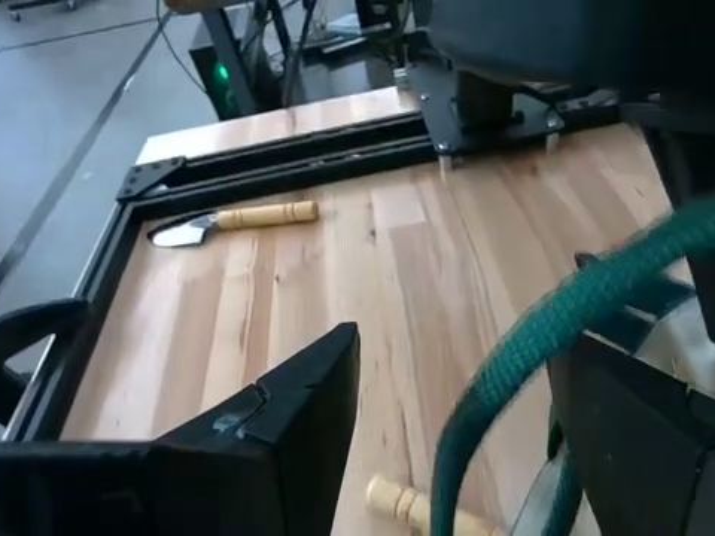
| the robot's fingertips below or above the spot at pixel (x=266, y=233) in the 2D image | below |
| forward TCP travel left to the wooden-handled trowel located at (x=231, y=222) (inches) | 13 |
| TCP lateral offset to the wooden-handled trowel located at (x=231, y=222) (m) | left 0.18 |
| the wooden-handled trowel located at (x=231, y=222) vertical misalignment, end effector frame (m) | down 0.05 |
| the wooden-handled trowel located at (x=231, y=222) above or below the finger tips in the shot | above |
